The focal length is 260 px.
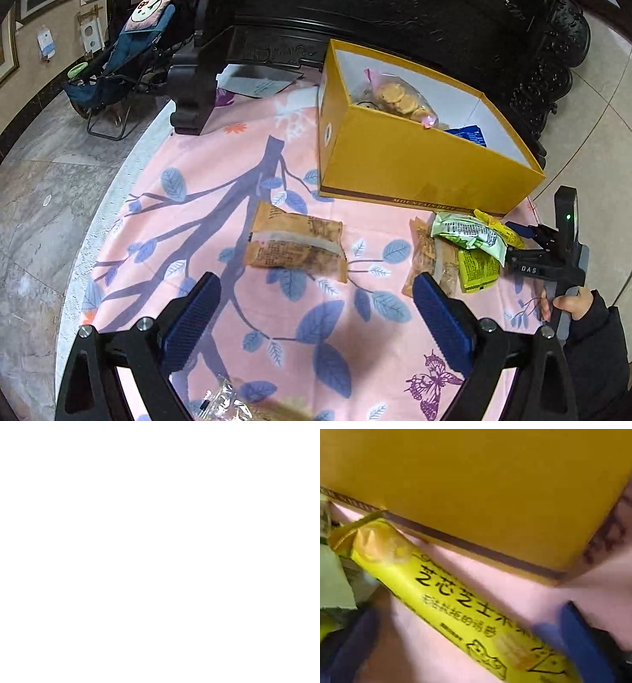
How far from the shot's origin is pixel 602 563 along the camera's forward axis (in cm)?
13.6

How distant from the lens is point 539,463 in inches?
2.65

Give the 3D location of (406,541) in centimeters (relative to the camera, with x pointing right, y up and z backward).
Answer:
(-2.9, 0.6, -10.7)

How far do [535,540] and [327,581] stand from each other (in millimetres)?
83

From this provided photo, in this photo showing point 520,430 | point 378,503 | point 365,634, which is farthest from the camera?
point 378,503

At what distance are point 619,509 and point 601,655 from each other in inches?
4.52

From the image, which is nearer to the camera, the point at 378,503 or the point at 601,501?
the point at 601,501

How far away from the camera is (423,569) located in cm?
10.1

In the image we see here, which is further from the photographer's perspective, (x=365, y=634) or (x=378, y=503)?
(x=378, y=503)

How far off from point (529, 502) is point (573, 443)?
1.11 inches

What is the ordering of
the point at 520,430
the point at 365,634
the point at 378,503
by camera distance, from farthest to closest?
the point at 378,503 → the point at 365,634 → the point at 520,430

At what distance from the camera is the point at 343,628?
0.087 metres

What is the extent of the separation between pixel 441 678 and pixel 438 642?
17mm

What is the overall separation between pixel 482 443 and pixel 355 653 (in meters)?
0.084

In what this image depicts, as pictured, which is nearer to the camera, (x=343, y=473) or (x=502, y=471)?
(x=502, y=471)

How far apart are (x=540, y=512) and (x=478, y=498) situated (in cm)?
2.2

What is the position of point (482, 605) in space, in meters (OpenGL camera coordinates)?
(0.003, -0.019, -0.098)

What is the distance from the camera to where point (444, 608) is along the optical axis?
9.5 cm

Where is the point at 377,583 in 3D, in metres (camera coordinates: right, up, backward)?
(-0.045, -0.013, -0.116)

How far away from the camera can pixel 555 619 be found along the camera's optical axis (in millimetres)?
120

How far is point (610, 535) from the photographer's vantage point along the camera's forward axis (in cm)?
14.5

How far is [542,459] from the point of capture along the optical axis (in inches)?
2.59

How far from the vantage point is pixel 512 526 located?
0.319ft
